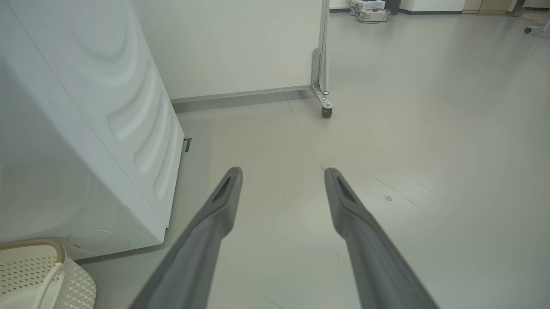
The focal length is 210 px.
Q1. Say the depth of the basket near (43, 265). (Unit: centimeters) Reply in plain English.
A1. Along the camera's viewing axis, the basket near (43, 265) is 39.7 centimeters out.

Q2. Note to self: check how much farther the spot at pixel (349, 28) is from the camera than the spot at pixel (426, 270). (Unit: centimeters) Reply in plain English.
A2. The additional distance from the camera to the spot at pixel (349, 28), beyond the spot at pixel (426, 270), is 180.5 centimeters.

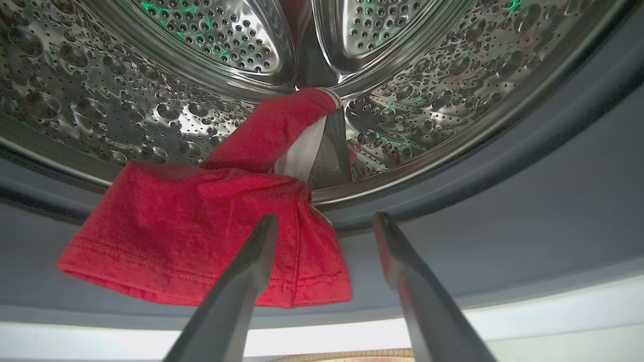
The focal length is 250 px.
Q3. Say the depth of the spot at pixel (228, 204). (Unit: centimeters) Reply in plain English.
A3. Along the camera's viewing axis, the spot at pixel (228, 204) is 14.1 centimeters out.

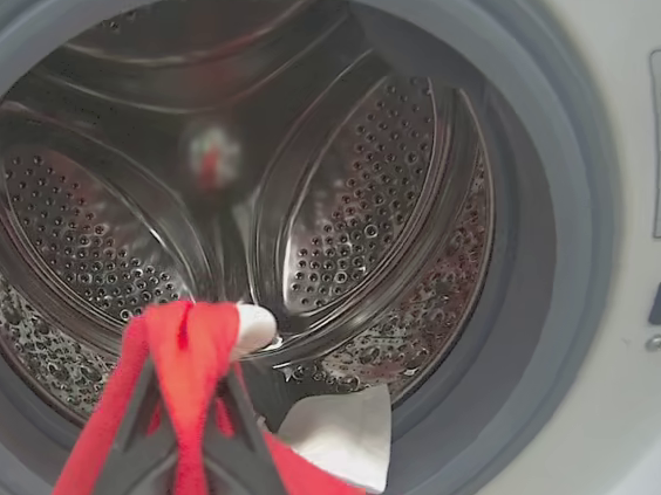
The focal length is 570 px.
Q4. Say the depth of the spot at pixel (476, 418). (Unit: centimeters) Reply in plain English.
A4. Along the camera's viewing axis, the spot at pixel (476, 418) is 29.7 centimeters out.

